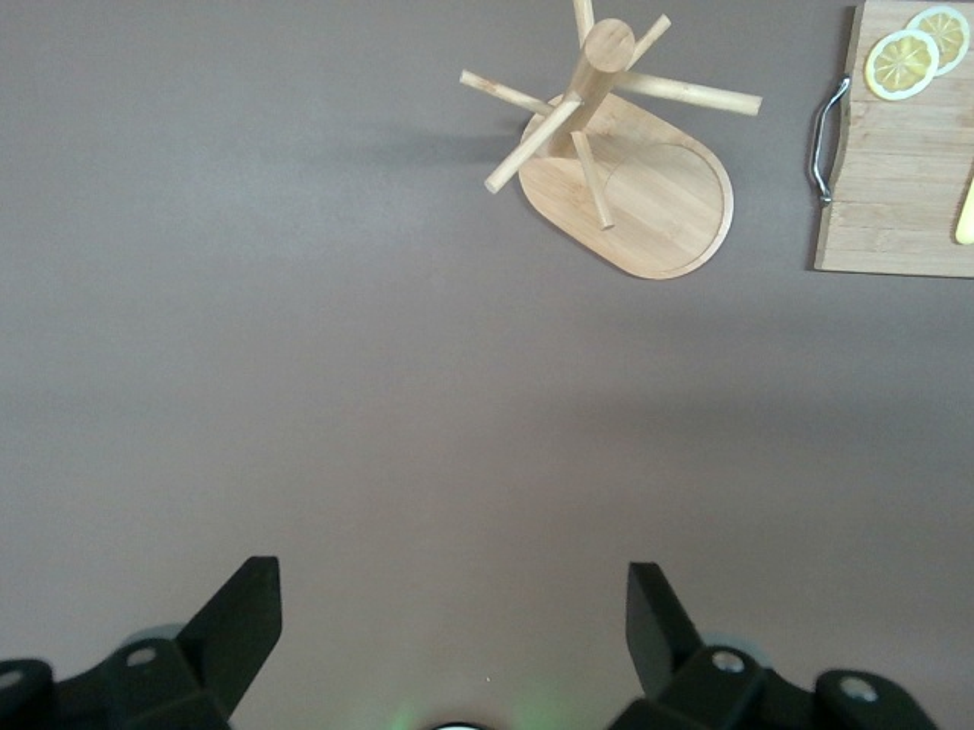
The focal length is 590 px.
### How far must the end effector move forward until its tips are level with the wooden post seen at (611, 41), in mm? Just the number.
137

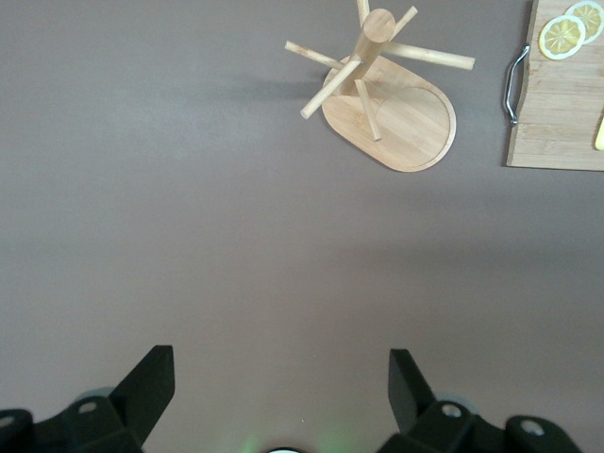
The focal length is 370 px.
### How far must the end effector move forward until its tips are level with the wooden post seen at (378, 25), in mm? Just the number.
133

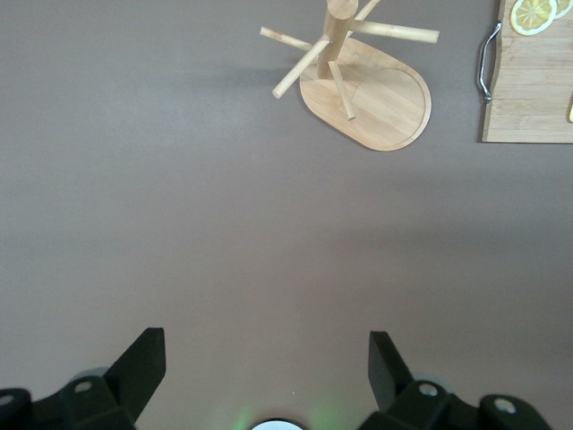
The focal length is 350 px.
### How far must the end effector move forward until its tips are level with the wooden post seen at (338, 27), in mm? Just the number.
149

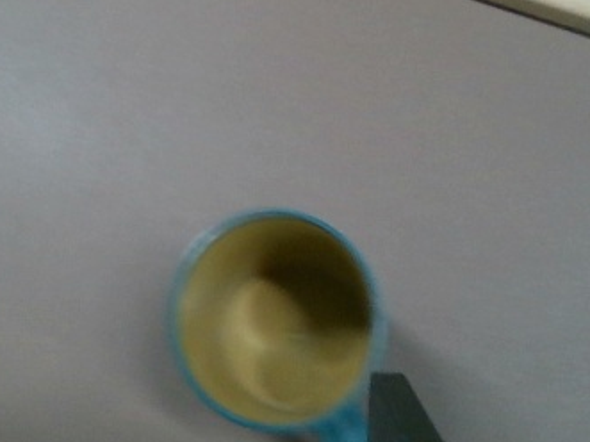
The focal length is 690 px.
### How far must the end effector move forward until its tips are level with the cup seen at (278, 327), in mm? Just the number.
182

